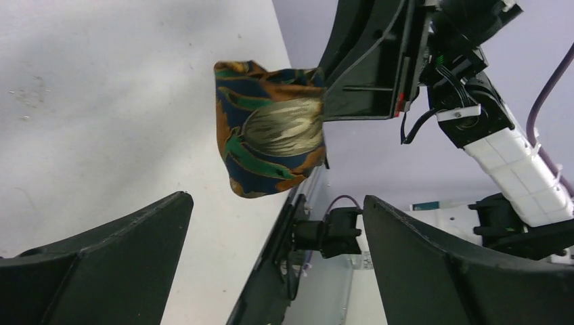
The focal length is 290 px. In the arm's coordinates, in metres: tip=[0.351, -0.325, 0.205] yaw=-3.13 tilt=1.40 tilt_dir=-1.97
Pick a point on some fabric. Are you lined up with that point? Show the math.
Fabric: pixel (268, 101)
Where the gripper would land if lowered straight down: (55, 210)
Gap right in the image ≈ -0.017 m, after correcting for the viewing angle (in raw pixels, the point is right of the landing spot)
Gap up in the image ≈ 0.045 m
Image right, in the arm's axes = (cos(yaw), sin(yaw)) = (cos(-3.13), sin(-3.13)) = (-1.000, -0.012)
Image up, in the arm's axes = (-sin(yaw), cos(yaw)) = (0.012, -1.000)
Move = gap right * image right + gap up * image up = -0.017 * (-1.000, -0.012) + 0.045 * (0.012, -1.000) = (0.018, -0.045) m
Goal = tip + move = (0.351, -0.325) + (0.018, -0.045) = (0.369, -0.370) m
Distance to move = sqrt(0.018^2 + (-0.045)^2) = 0.048 m
Lined up (within 0.02 m)? 0.048 >= 0.02, so no
